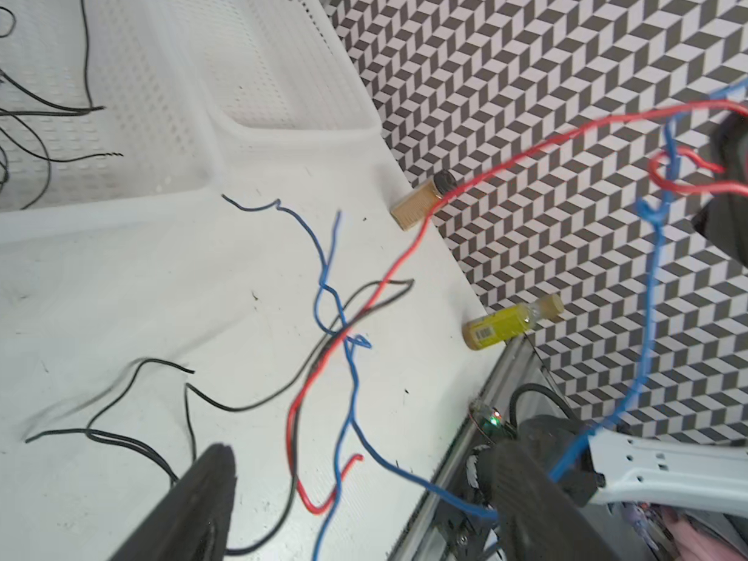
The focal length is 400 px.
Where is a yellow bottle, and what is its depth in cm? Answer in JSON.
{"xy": [509, 327], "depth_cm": 59.0}
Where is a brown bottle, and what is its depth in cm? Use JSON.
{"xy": [419, 201], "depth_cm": 62.7}
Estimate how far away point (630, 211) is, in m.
0.612
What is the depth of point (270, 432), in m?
0.383
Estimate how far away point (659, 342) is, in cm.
63.3
